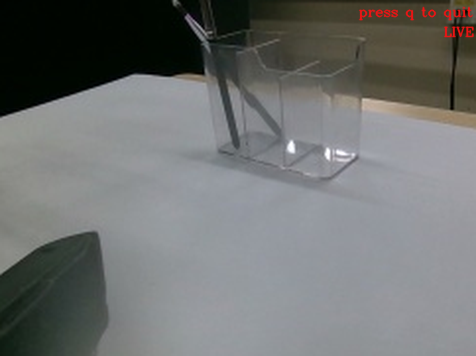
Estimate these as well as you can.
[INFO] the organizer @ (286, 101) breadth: 134 mm.
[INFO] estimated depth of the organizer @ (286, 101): 331 mm.
